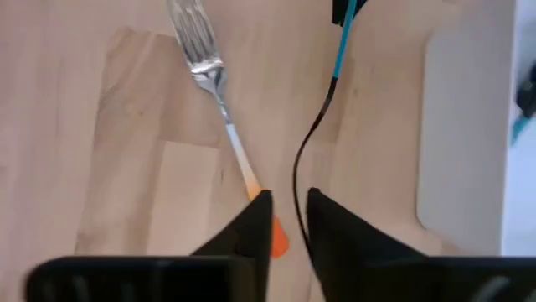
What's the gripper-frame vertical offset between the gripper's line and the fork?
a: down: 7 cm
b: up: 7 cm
b: up: 7 cm
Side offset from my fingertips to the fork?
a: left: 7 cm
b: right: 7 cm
a: left: 7 cm
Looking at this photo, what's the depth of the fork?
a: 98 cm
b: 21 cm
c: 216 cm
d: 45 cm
b: 21 cm
